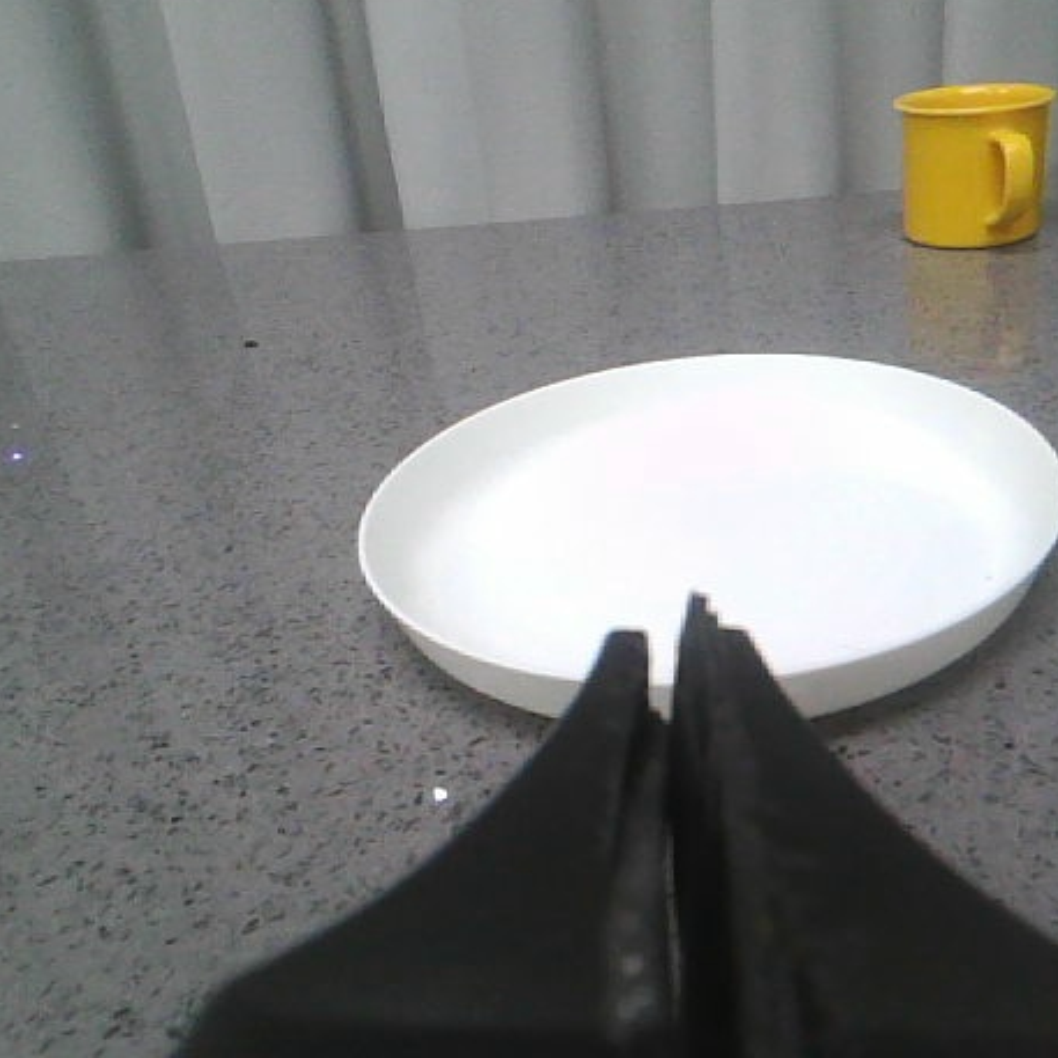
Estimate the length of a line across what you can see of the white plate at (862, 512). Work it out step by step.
True span: about 17.4 cm
Edges: (359, 534), (1056, 534)
Span in pixels = 1056 - 359 = 697 px
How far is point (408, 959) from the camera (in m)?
0.06
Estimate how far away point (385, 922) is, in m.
0.07
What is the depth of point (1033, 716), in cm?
23.5
